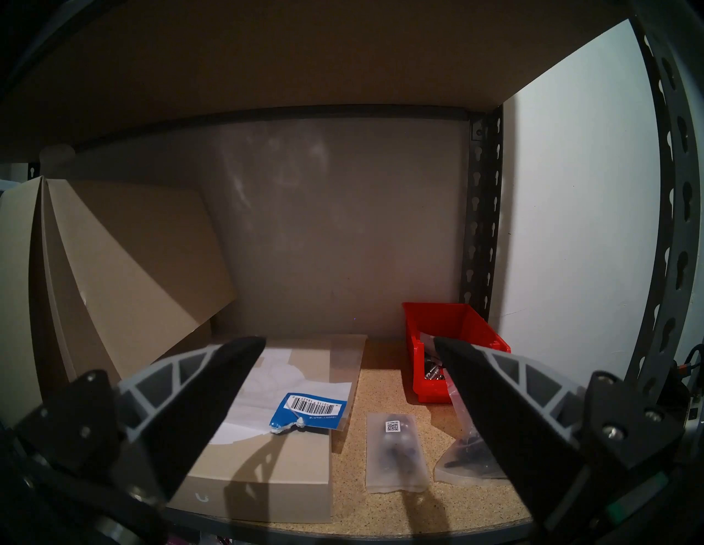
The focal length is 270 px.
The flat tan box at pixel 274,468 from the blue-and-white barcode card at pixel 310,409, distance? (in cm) 5.8 cm
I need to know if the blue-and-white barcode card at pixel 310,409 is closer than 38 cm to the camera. yes
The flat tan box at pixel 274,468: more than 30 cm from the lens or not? no
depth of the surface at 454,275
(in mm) 439 mm
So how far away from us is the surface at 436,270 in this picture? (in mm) 440 mm
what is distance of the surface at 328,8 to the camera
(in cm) 15.4 cm
